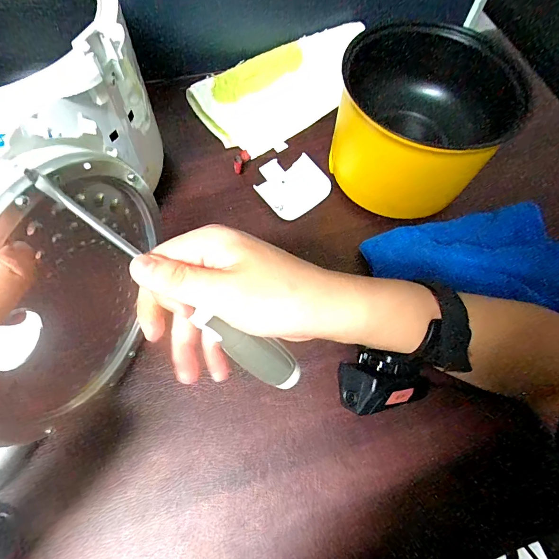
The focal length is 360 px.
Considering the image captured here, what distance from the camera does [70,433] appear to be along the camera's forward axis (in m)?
0.312

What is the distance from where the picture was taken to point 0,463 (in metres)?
0.278

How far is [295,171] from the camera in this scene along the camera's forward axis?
1.428ft

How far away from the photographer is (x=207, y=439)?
1.034 ft

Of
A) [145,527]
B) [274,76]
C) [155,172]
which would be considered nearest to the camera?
[145,527]

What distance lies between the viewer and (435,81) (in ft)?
1.373

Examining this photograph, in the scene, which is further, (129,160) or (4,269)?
(129,160)

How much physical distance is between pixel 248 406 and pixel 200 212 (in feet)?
0.725

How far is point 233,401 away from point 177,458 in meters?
0.064

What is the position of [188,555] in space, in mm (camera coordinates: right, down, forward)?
(-70, 212, 279)

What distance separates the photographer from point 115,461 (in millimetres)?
308

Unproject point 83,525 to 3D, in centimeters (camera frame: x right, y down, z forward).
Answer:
(-15.4, 19.3, 28.5)

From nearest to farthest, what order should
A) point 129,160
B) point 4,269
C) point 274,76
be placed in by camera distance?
point 4,269 → point 129,160 → point 274,76

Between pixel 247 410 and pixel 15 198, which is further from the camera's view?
pixel 247 410

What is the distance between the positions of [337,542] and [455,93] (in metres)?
0.462

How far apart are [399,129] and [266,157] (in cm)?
17.0

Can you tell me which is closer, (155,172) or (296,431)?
(296,431)

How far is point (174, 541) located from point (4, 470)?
142 mm

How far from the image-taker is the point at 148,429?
0.318 meters

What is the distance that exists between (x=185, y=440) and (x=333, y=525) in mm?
140

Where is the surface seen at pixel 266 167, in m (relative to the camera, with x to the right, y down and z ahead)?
(-0.016, -0.135, 0.438)

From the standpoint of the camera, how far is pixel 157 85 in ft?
1.707

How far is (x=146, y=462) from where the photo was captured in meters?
0.307
